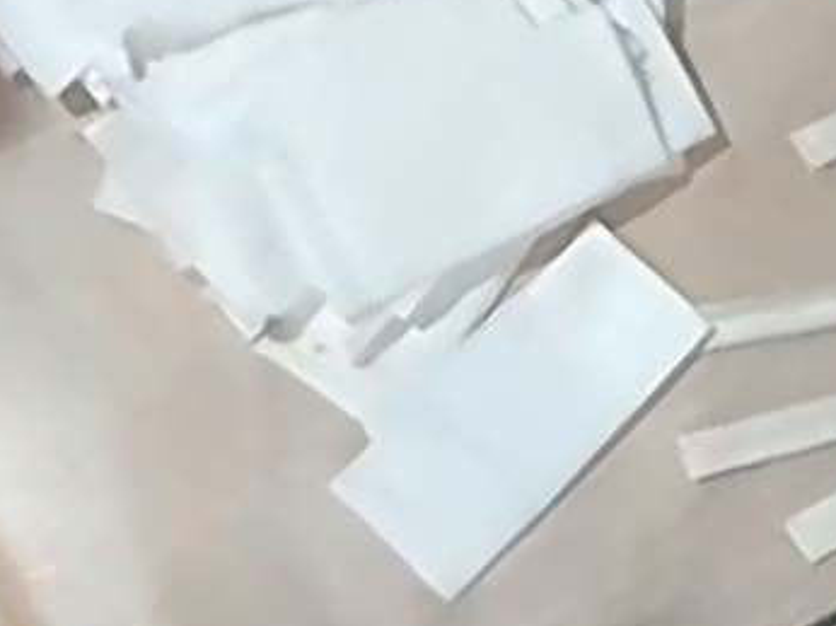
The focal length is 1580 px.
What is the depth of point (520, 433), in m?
0.414
